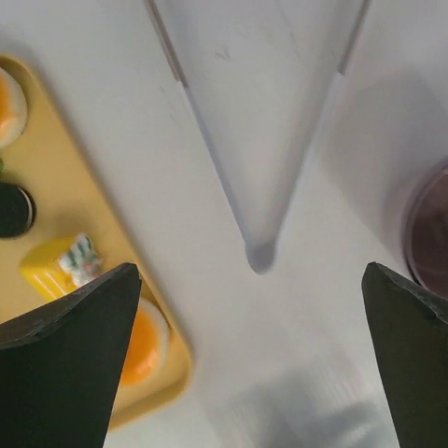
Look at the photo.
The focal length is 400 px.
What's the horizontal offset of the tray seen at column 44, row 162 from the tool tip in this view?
16.5 centimeters to the left
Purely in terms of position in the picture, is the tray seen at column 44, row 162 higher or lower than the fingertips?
Higher
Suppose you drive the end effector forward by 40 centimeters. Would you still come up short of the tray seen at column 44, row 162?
No
